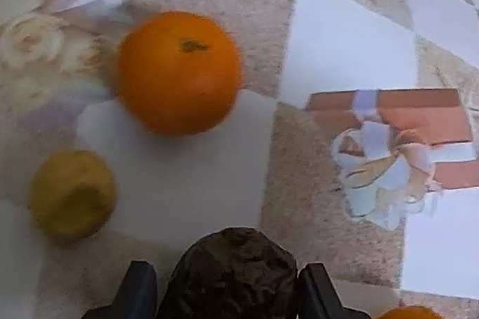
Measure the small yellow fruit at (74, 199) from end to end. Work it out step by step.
Physical size ≈ 2.4 cm
Opposite edges: (52, 154), (91, 233)
Size in the image = √((91 - 52)² + (233 - 154)²) = 88 px
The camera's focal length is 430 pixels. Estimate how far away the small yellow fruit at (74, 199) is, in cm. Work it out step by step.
Distance from the camera = focal length × physical size / size in the image = 430 × 2.4 / 88 = 11.7 cm
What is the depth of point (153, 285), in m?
0.113
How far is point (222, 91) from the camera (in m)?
0.124
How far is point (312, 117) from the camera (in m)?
0.163
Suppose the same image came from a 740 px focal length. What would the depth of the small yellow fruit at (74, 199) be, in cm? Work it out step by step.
Distance from the camera = focal length × physical size / size in the image = 740 × 2.4 / 88 = 20.2 cm
